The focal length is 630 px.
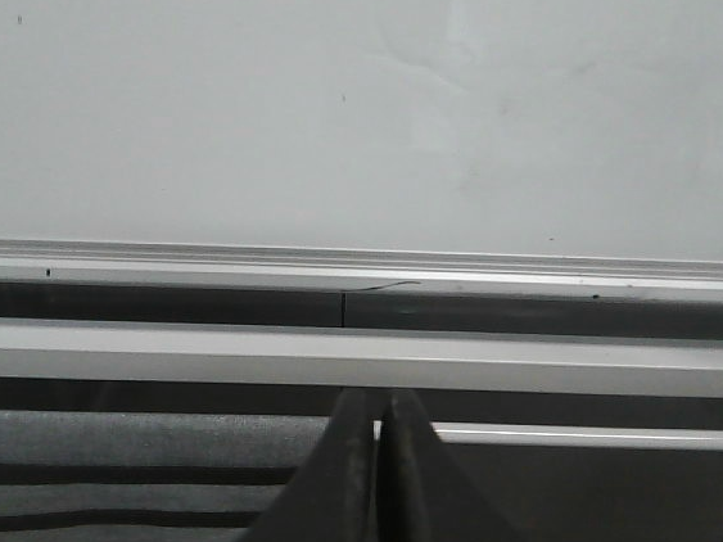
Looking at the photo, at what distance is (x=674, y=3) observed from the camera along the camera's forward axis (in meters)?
0.195

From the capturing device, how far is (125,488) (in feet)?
1.061

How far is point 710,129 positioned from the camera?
0.217 meters

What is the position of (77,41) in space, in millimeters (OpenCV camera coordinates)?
(-92, -75, 209)

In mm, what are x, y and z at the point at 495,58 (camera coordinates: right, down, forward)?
(44, -70, 207)

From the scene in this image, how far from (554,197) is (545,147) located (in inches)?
0.82

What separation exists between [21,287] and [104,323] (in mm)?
34

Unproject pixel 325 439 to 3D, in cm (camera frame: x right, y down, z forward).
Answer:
(-0.5, 2.4, 9.2)

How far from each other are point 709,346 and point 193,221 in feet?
0.729

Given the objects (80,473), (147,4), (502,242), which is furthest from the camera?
(80,473)

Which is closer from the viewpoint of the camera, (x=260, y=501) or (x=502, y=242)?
(x=502, y=242)

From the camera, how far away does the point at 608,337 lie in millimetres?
272

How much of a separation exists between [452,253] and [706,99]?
4.03 inches

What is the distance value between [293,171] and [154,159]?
5.0cm

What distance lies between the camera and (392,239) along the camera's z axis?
245 mm

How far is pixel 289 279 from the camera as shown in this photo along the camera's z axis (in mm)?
255

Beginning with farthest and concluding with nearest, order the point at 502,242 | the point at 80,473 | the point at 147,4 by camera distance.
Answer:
the point at 80,473
the point at 502,242
the point at 147,4

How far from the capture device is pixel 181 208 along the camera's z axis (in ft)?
0.788

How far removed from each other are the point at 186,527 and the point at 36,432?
0.299 feet

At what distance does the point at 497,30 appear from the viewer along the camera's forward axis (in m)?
0.202

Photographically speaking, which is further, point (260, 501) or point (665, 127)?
point (260, 501)

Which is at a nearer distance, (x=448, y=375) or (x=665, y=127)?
(x=665, y=127)

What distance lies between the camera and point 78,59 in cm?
21.2
